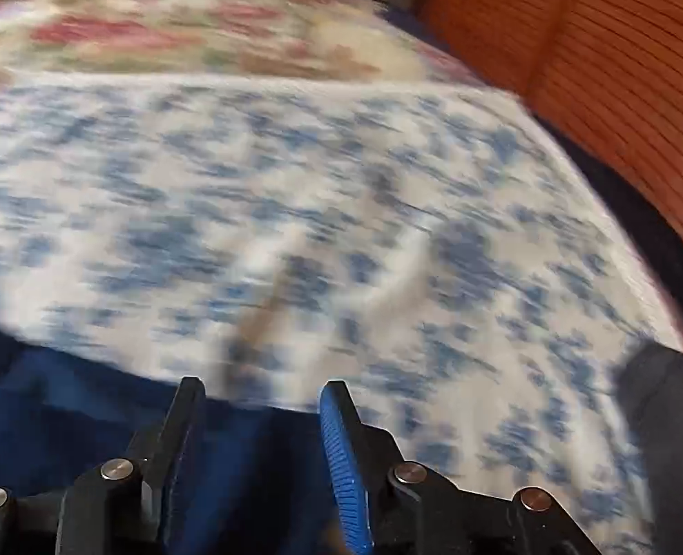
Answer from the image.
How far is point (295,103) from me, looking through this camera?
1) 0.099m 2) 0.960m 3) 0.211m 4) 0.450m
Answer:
4)
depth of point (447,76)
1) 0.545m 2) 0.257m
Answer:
1)
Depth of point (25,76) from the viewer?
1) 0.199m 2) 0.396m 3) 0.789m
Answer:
2)
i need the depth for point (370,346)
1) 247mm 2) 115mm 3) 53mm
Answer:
1)
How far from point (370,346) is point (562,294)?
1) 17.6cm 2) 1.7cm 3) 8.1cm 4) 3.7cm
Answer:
1)
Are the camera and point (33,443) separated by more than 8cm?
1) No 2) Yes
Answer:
2)
